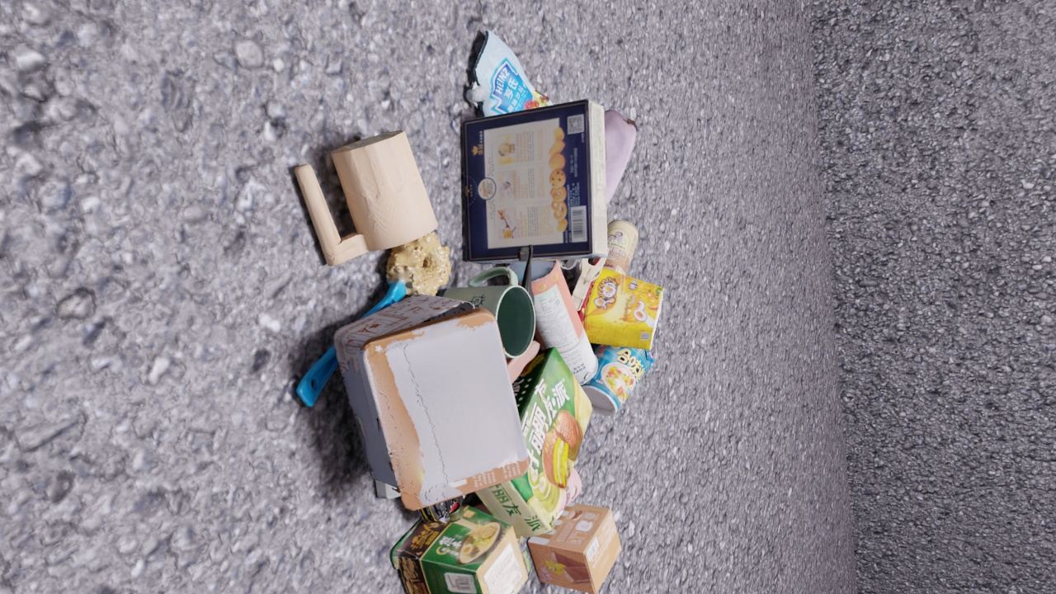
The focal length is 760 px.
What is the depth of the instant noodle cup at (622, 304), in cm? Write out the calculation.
Endpoints: (585, 302), (658, 319)
Real size ≈ 11.4 cm
Apparent size = √((658 − 585)² + (319 − 302)²) = 75 px
Depth = focal length × real size ÷ apparent size = 760 × 11.4 ÷ 75 = 115.5 cm
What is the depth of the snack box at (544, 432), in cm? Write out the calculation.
Endpoints: (557, 351), (500, 520)
Real size ≈ 22.8 cm
Apparent size = √((557 − 500)² + (520 − 351)²) = 178 px
Depth = focal length × real size ÷ apparent size = 760 × 22.8 ÷ 178 = 97.3 cm
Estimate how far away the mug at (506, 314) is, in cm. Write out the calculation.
Endpoints: (449, 288), (521, 355)
Real size ≈ 11.7 cm
Apparent size = √((521 − 449)² + (355 − 288)²) = 98 px
Depth = focal length × real size ÷ apparent size = 760 × 11.7 ÷ 98 = 90.7 cm
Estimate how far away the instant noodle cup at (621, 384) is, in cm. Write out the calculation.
Endpoints: (628, 348), (602, 414)
Real size ≈ 11.3 cm
Apparent size = √((628 − 602)² + (414 − 348)²) = 71 px
Depth = focal length × real size ÷ apparent size = 760 × 11.3 ÷ 71 = 121.0 cm
